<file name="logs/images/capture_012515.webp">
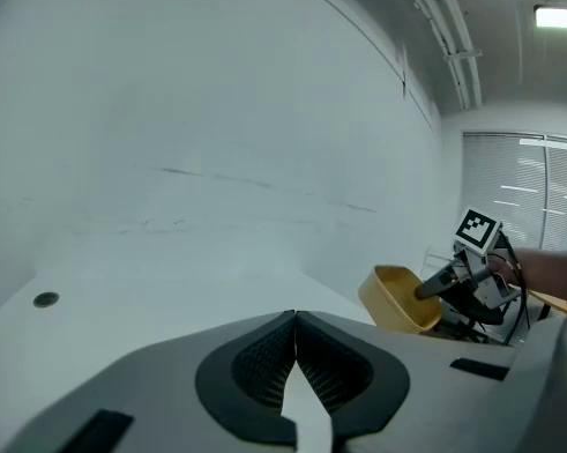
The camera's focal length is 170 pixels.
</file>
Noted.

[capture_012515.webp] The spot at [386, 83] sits 0.890 metres from the camera.
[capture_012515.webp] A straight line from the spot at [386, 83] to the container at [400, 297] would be 1.364 metres long.
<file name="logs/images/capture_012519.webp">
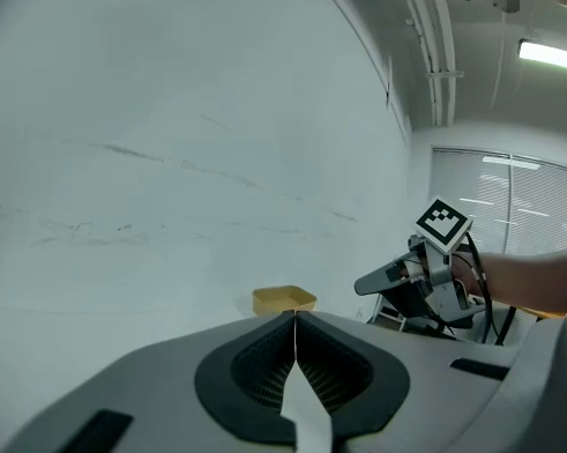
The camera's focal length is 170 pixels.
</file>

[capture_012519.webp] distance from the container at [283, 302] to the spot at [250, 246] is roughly 0.198 metres
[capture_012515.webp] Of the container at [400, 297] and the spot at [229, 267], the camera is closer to the container at [400, 297].
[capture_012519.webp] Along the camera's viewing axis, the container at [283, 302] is 0.500 metres out.
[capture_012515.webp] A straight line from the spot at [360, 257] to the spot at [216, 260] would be 0.808 metres long.
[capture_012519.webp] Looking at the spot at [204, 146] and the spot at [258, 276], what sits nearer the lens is the spot at [204, 146].
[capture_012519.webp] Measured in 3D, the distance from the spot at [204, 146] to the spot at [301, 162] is 0.318 metres.
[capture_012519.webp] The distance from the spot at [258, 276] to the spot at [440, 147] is 3.031 metres.
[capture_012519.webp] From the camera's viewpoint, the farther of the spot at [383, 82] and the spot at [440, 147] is the spot at [440, 147].
